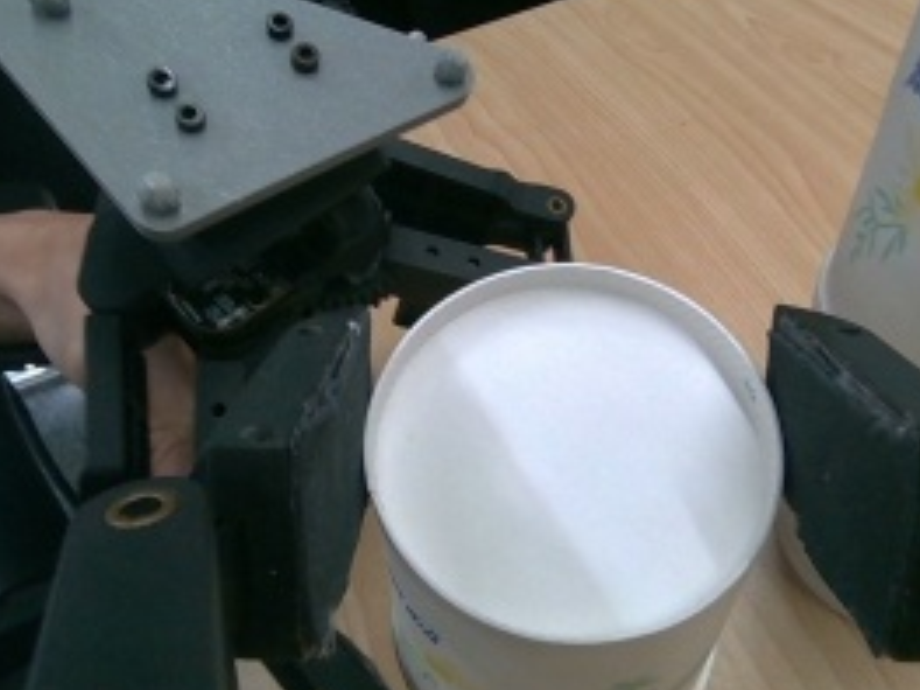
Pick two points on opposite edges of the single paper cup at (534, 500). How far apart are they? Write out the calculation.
True size ~ 4.5 cm
Edge pixels: (376, 500), (774, 500)
Apparent size = 774 - 376 = 398 px
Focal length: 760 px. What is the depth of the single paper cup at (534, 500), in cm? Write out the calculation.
Distance from the camera = focal length * true size / apparent size = 760 * 4.5 / 398 = 8.6 cm
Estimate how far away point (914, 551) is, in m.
0.072
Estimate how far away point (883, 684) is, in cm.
20.3
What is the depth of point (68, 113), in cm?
12.3
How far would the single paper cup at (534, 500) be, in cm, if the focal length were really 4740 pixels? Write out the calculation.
Distance from the camera = focal length * true size / apparent size = 4740 * 4.5 / 398 = 53.6 cm
